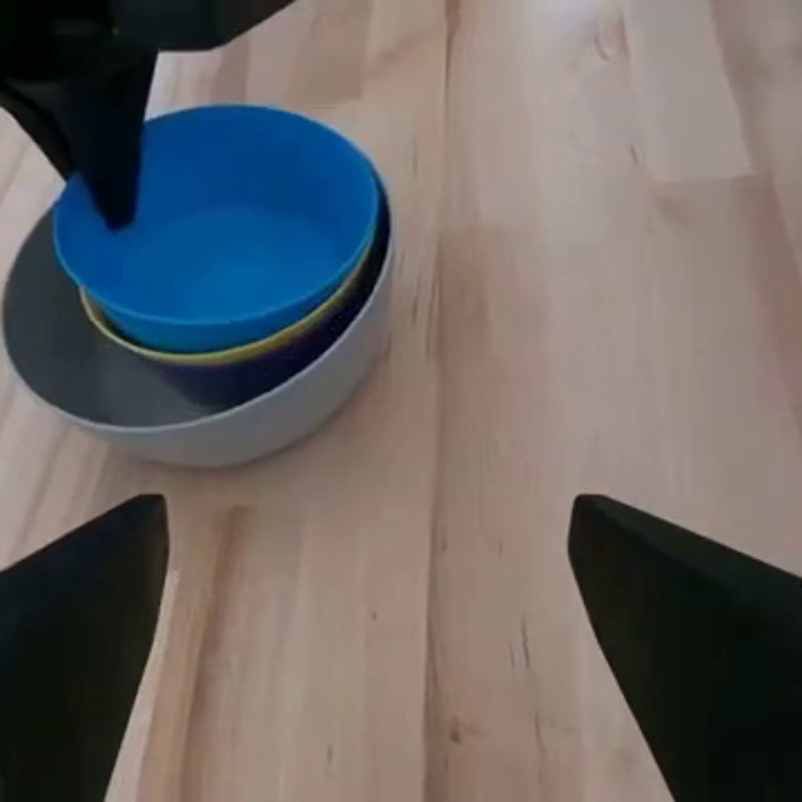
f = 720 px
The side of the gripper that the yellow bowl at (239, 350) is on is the left.
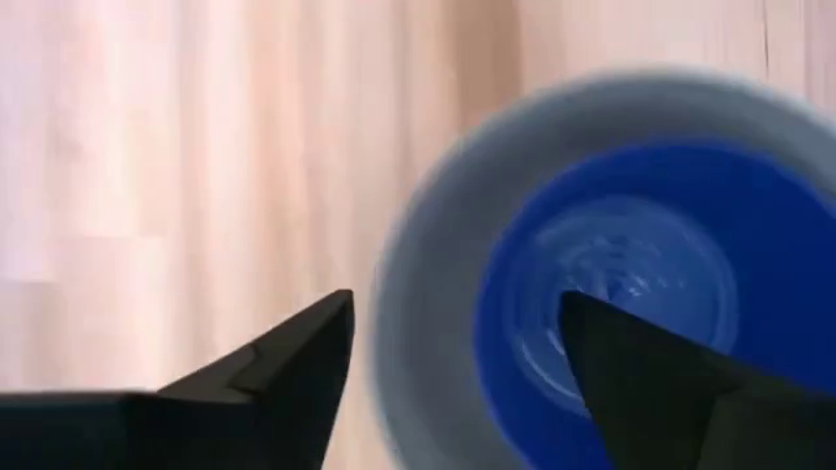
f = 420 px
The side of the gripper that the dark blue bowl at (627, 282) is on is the right.
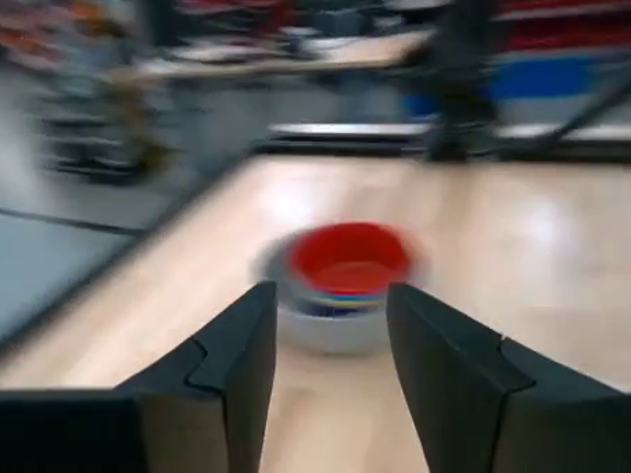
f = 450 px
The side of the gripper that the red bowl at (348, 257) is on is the right.
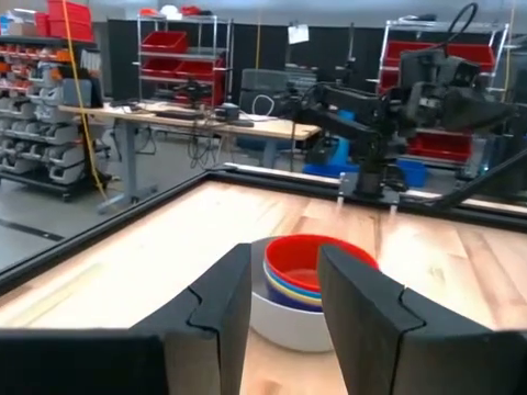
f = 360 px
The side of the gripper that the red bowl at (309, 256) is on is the right.
